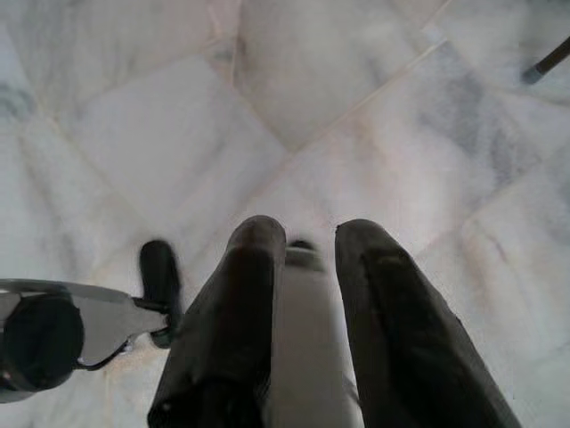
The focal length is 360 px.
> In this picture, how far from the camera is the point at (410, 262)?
Close to 0.079 meters.
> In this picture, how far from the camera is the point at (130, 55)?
Close to 0.632 meters.
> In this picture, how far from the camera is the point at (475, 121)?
Close to 0.618 meters.
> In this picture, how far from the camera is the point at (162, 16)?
Close to 0.629 meters.
